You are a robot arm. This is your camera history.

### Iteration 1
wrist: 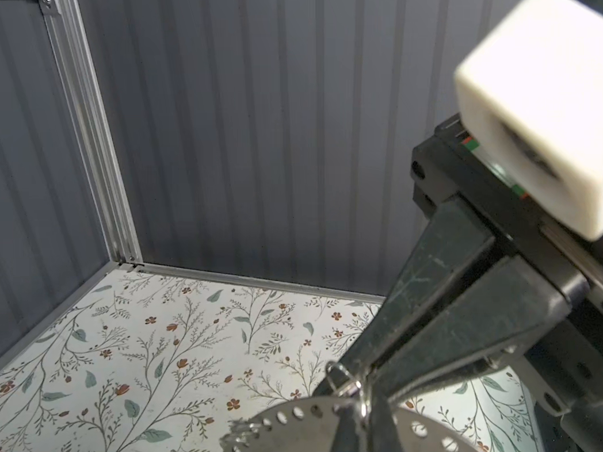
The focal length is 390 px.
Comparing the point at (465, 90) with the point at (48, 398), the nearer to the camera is the point at (465, 90).

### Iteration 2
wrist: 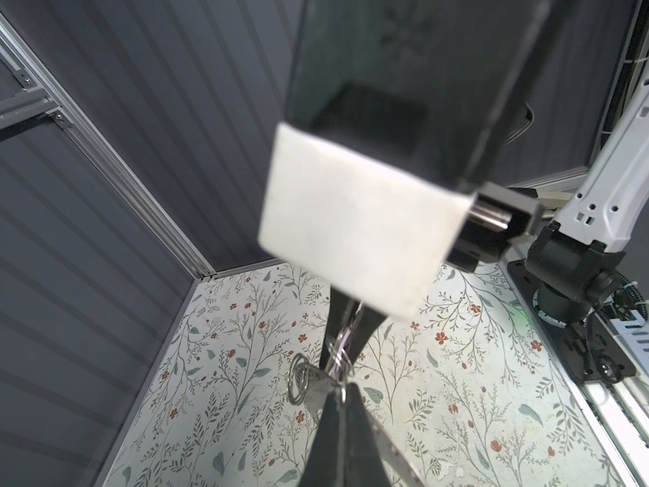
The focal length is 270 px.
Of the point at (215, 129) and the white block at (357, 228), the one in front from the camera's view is the white block at (357, 228).
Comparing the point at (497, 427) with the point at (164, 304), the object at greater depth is the point at (164, 304).
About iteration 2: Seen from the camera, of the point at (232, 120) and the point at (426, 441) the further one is the point at (232, 120).
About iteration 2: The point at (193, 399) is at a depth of 516 millimeters.
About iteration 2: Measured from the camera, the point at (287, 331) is 548 millimeters away.
